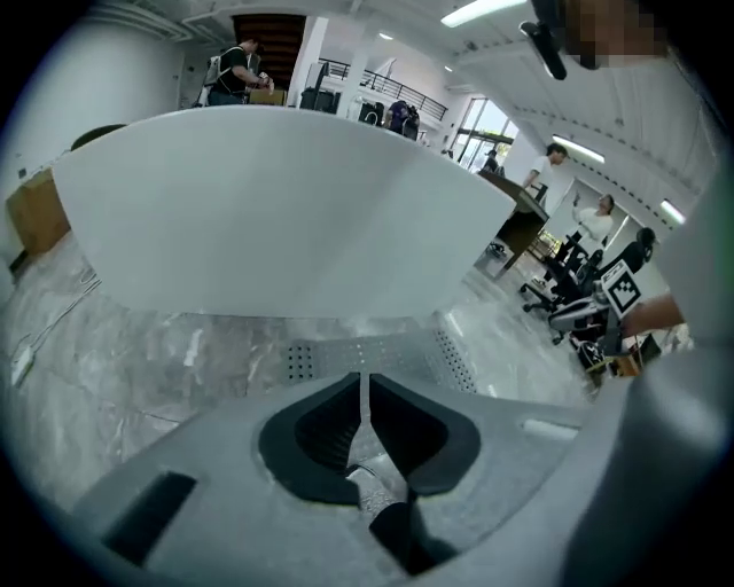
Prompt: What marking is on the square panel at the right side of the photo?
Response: It has a black-and-white blocky pattern, like a printed tracking marker.

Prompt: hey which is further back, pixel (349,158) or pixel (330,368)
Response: I'd go with pixel (330,368).

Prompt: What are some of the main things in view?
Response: Gripper jaws, large white curved surface, people, cardboard boxes, desk, office chairs, ceiling lights, railing, windows

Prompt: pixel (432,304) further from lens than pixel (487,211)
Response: Yes

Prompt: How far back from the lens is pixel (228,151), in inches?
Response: Somewhere near 7.8 inches.

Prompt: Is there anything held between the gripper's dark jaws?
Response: Nothing clearly visible

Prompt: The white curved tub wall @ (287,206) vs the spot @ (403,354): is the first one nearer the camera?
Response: Yes

